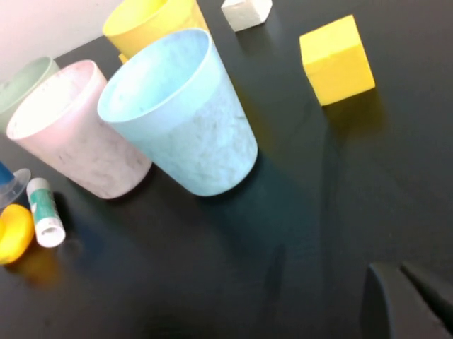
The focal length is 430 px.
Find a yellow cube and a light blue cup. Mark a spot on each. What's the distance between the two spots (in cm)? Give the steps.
Yellow cube: at (335, 63), depth ≈ 23.6 cm
Light blue cup: at (170, 100), depth ≈ 19.9 cm
Gap across the image ≈ 9.0 cm
Depth gap = 23.6 - 19.9 = 3.7 cm
Straight-line distance = √(gap across the image² + depth gap²) = √(9.0² + 3.7²) = 9.7 cm
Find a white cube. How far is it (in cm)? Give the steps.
Pixel: (244, 14)
Edge pixels: (224, 15), (267, 15)
Size in pixels = 267 - 224 = 43 px
Real size ≈ 3.6 cm
Distance from the camera = focal length · real size / size in pixels = 430 · 3.6 / 43 = 36.0 cm
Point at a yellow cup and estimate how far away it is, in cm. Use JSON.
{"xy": [136, 30], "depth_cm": 28.2}
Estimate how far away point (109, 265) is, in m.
0.266
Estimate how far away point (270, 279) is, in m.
0.202
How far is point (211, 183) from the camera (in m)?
0.245
